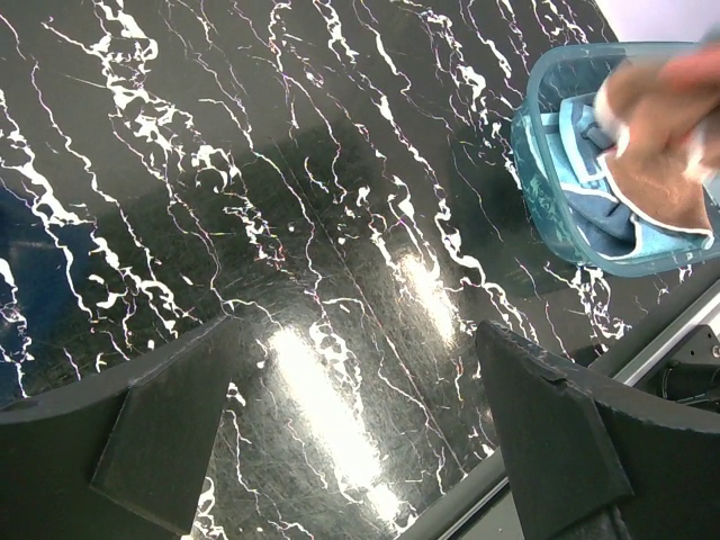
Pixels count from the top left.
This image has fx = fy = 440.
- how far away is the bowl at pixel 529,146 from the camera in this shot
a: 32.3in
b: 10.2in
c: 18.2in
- c
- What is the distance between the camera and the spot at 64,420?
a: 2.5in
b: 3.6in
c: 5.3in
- a
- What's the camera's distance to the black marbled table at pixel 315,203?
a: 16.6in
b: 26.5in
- a
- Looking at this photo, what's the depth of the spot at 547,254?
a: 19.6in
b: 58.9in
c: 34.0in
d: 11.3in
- a
